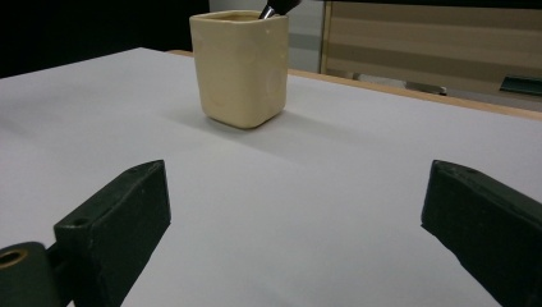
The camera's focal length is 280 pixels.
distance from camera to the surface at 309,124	0.32 m
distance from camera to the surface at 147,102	0.37 m
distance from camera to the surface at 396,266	0.16 m
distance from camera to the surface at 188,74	0.48 m
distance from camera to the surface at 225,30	0.25 m
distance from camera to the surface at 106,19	0.96 m
